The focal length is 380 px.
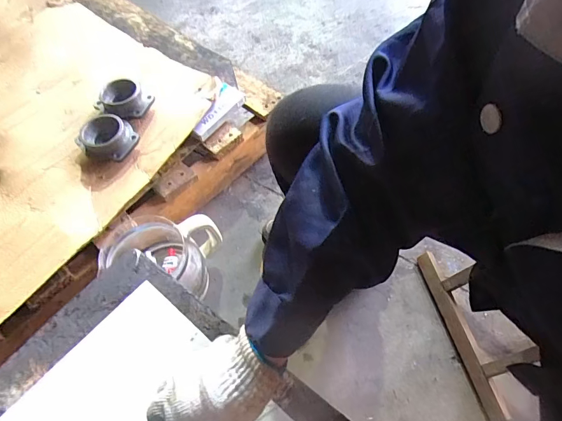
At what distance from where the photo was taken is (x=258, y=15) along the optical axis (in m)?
1.405

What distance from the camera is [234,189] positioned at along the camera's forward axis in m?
0.911

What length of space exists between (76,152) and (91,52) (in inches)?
14.72

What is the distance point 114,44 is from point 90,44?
0.064 meters

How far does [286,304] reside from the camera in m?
0.306

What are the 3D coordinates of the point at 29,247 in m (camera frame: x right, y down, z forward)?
(-0.462, 0.069, 0.724)

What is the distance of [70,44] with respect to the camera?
105.3cm

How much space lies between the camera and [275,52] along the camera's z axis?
4.059ft

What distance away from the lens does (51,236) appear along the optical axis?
731 mm

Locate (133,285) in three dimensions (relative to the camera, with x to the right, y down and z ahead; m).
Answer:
(-0.190, 0.097, 0.503)

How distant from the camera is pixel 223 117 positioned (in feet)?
2.848

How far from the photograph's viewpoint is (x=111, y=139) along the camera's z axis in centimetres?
81.9

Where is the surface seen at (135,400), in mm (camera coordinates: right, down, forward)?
(-158, 207, 423)

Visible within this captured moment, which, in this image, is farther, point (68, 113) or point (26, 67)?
point (26, 67)

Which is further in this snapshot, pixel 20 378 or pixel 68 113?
pixel 68 113

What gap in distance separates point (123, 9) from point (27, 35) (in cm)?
28.0

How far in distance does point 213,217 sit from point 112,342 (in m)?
0.440

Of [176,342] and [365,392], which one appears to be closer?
[176,342]

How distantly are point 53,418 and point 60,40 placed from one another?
1002 mm

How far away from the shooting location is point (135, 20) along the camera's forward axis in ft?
3.830

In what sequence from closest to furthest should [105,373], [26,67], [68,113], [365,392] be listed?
[105,373]
[365,392]
[68,113]
[26,67]

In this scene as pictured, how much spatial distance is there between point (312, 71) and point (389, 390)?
2.978 ft

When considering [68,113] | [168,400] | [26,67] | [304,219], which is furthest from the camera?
[26,67]
